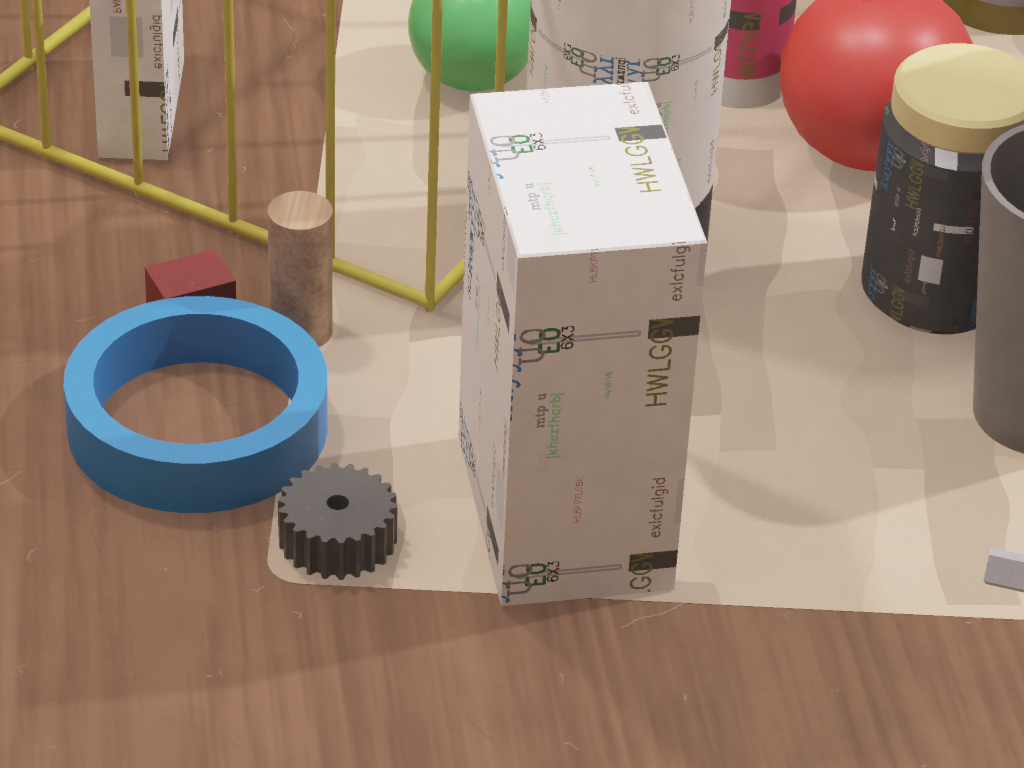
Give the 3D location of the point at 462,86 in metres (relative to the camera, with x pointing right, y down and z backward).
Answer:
(-0.021, -0.127, -1.356)

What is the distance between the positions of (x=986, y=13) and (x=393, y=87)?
26.9cm

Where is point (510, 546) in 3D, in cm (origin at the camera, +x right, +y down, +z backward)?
(-0.1, 5.7, -110.8)

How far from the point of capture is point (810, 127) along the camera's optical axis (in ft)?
4.307

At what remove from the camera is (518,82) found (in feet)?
4.530

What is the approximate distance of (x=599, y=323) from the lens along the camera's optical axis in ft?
3.448

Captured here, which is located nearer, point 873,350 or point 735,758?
point 735,758

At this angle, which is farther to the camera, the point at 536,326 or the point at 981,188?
the point at 981,188

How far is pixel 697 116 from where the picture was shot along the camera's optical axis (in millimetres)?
1216

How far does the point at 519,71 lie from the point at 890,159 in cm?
20.7

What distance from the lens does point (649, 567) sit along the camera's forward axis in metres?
1.127

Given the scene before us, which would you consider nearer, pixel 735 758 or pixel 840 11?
pixel 735 758

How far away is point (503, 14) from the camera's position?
1217 millimetres

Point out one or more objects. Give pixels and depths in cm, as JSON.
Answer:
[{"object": "box", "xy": [577, 340], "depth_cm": 105.4}, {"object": "cylinder", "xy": [302, 261], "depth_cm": 120.6}]

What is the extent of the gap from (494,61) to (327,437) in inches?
8.81

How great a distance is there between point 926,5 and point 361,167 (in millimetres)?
243

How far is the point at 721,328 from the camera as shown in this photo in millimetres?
1254

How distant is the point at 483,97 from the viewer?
109.5 centimetres
